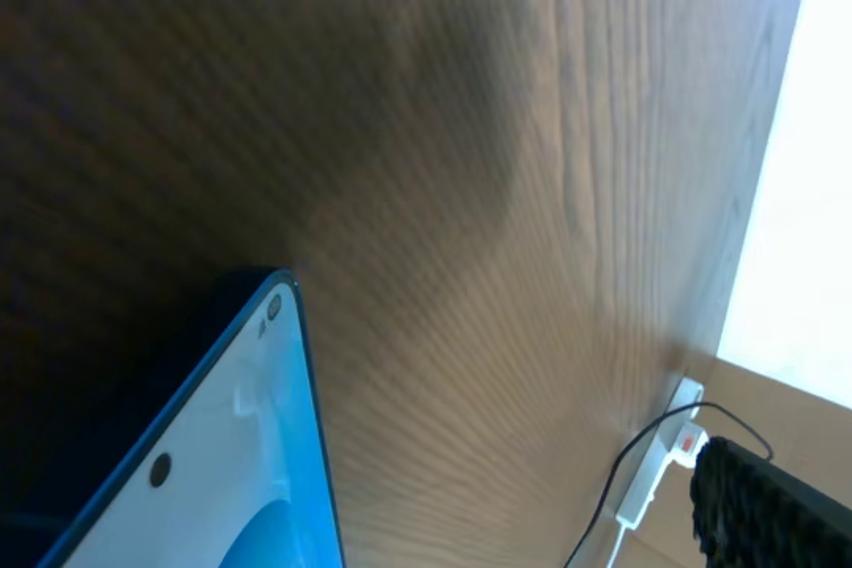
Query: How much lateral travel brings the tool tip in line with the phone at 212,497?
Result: Left by 1.5 inches
